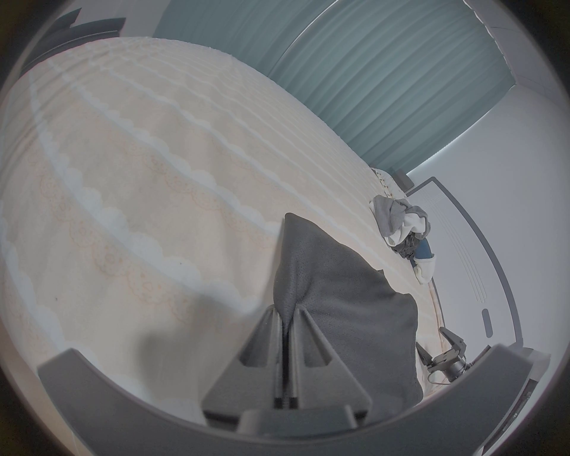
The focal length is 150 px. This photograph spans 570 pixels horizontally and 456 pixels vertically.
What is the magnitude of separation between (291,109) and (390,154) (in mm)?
1381

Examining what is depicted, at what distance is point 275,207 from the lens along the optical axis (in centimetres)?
16.7

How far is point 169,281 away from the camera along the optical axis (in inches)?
3.00

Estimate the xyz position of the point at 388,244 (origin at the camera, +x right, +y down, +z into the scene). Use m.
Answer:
(0.298, 0.047, 0.387)

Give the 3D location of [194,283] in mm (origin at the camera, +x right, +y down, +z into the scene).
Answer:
(-56, 35, 85)

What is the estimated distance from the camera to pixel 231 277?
103 millimetres

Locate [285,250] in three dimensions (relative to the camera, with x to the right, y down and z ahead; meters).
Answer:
(0.001, 0.019, 0.134)

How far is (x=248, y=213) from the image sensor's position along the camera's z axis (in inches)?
5.55

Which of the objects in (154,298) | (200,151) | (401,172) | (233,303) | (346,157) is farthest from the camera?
(401,172)

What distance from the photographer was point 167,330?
6.2cm

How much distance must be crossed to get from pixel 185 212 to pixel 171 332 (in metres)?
0.082

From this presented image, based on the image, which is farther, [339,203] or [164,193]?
[339,203]

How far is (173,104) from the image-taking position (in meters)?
0.144

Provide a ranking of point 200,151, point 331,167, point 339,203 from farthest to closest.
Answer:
point 331,167, point 339,203, point 200,151

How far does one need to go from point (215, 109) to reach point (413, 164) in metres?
1.925

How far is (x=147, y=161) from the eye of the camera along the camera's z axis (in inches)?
3.82

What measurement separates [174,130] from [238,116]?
133 mm

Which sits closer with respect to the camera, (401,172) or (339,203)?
(339,203)

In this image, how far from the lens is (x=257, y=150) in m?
0.203

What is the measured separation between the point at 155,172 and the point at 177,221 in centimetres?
5.1

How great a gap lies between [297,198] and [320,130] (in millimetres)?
597

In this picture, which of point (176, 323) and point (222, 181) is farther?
point (222, 181)

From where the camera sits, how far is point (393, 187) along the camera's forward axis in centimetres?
93.0
